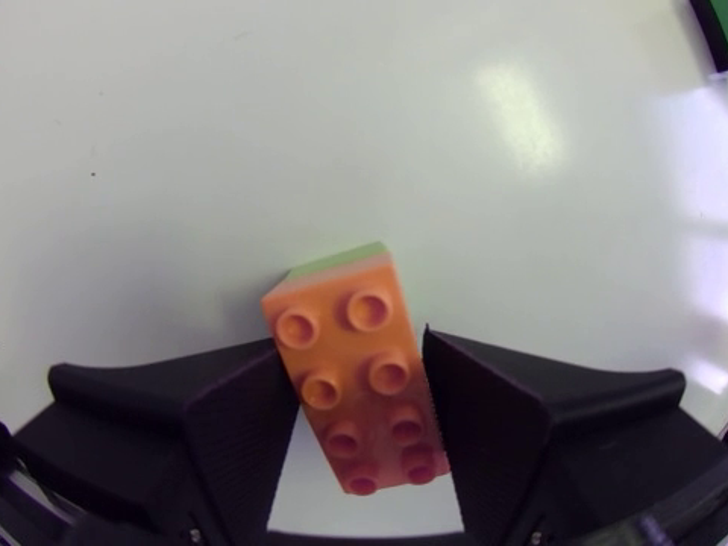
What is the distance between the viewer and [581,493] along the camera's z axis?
3.9cm

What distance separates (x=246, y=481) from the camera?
7.8 cm

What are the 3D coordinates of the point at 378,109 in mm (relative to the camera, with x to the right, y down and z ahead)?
(5, -53, 104)

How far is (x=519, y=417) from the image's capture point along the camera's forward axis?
0.210 ft

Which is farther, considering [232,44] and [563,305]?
[563,305]

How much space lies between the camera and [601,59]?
10.2 centimetres

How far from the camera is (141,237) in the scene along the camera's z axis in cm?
10.8

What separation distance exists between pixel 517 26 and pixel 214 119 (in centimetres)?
11.9

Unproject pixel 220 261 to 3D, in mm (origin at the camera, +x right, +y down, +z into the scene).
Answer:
(-49, -3, 112)

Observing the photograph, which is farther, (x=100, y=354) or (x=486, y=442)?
(x=100, y=354)

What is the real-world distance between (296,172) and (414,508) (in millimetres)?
162

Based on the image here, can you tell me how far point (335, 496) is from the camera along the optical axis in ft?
0.45

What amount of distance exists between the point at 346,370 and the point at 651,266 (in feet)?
0.48

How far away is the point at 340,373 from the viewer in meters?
0.10

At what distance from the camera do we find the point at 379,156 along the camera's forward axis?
4.23 inches

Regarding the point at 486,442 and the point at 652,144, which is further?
the point at 652,144

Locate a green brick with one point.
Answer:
[352, 257]

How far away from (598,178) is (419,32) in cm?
9.1

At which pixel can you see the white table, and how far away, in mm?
(125,152), 101 mm
